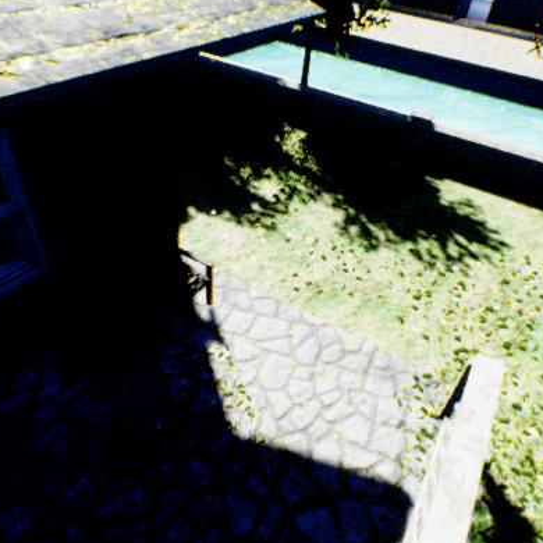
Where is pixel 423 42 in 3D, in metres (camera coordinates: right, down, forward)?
(6.84, -10.21, 19.36)

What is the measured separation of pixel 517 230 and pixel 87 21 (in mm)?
7893

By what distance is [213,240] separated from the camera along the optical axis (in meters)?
7.20

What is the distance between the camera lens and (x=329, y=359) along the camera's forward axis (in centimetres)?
553

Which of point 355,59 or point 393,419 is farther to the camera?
point 355,59

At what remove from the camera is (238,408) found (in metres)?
4.93

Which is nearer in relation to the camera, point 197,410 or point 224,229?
point 197,410

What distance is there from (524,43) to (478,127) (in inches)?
333

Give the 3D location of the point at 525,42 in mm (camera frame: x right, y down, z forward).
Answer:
(12759, -11461, 21516)

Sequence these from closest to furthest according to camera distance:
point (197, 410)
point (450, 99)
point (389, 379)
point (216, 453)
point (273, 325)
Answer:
point (216, 453) < point (197, 410) < point (389, 379) < point (273, 325) < point (450, 99)

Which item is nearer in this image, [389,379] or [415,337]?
[389,379]

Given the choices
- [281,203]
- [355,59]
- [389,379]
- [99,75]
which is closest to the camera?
[99,75]

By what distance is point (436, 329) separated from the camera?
606 centimetres

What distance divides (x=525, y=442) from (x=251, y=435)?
303 cm

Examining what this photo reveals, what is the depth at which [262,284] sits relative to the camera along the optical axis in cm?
648

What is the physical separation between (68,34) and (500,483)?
17.3ft

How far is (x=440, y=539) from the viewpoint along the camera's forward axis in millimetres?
3045

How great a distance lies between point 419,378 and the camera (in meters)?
5.41

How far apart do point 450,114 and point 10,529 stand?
62.4 feet

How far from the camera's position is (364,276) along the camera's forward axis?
22.3 feet

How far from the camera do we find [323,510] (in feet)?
13.7

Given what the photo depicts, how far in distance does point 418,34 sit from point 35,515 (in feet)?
75.9

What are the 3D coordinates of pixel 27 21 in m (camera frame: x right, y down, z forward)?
(-1.42, -1.46, 2.64)
